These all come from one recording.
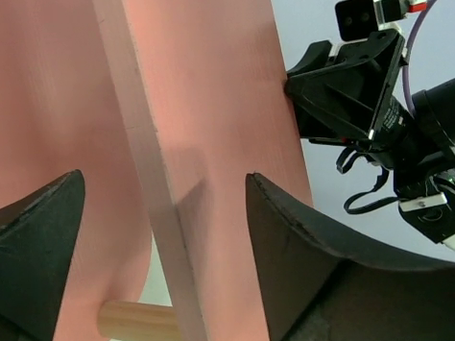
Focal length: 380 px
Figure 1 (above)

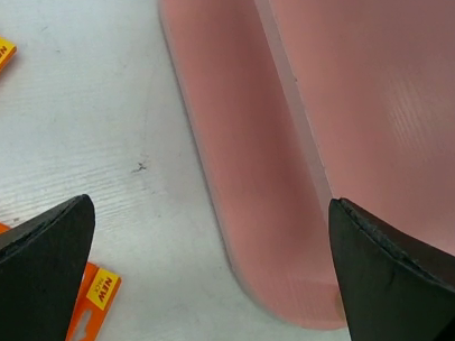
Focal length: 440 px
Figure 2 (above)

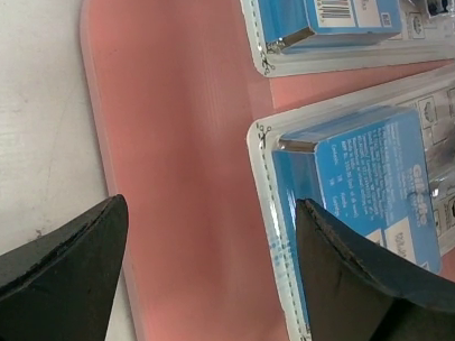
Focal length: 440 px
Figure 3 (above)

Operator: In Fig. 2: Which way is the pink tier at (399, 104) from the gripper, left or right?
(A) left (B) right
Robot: (B) right
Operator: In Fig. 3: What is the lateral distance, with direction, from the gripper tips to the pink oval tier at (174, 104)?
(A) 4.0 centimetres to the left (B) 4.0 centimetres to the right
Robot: (A) 4.0 centimetres to the left
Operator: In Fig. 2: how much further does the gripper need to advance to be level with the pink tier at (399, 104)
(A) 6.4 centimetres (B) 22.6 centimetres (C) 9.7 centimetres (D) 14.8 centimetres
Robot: (C) 9.7 centimetres
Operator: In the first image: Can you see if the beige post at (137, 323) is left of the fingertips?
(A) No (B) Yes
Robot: (B) Yes
